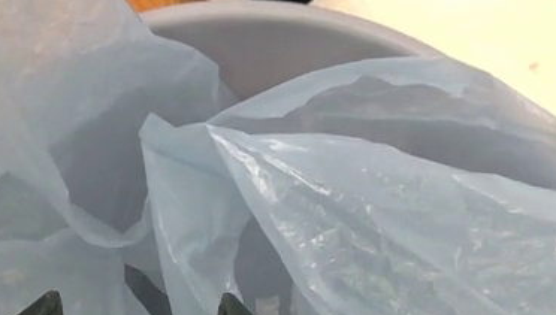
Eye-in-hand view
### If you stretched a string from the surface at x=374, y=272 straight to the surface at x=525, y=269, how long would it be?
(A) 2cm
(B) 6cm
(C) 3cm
C

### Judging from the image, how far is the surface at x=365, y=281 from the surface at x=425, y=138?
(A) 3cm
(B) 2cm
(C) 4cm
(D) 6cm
D

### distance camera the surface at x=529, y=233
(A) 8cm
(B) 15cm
B

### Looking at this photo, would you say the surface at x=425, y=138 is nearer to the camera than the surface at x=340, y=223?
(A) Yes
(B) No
B

